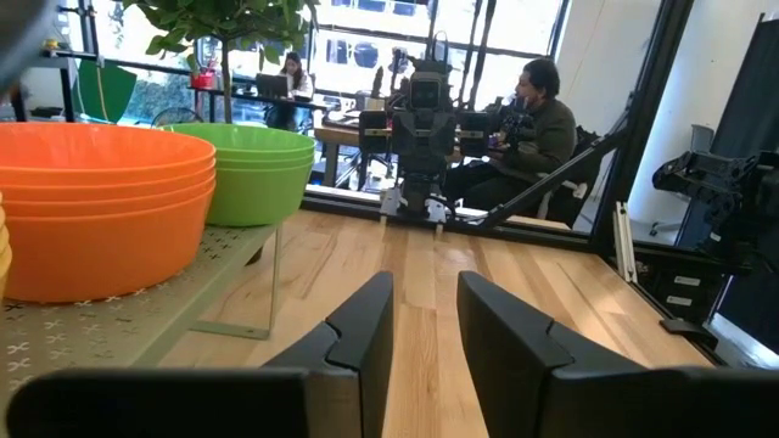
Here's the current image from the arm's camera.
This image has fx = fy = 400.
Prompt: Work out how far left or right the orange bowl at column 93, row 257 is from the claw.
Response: 137 mm to the left

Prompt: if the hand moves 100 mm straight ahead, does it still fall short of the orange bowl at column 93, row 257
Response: no

